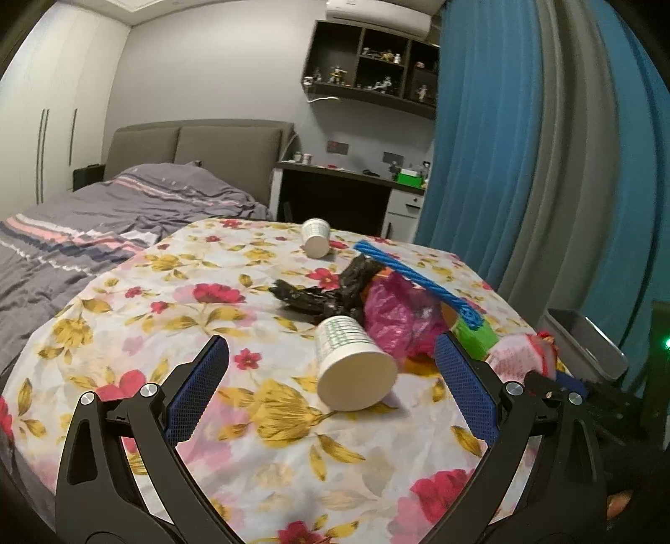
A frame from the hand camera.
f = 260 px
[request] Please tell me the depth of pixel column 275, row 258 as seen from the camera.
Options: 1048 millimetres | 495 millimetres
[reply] 495 millimetres
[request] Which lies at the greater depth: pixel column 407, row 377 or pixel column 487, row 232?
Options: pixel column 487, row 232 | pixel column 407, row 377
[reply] pixel column 487, row 232
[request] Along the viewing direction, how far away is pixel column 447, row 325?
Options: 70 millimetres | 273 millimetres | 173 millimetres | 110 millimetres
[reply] 273 millimetres
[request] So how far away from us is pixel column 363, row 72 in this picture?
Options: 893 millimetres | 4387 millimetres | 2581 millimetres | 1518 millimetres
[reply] 1518 millimetres
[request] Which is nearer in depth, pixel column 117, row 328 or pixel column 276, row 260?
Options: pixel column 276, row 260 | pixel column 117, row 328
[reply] pixel column 117, row 328
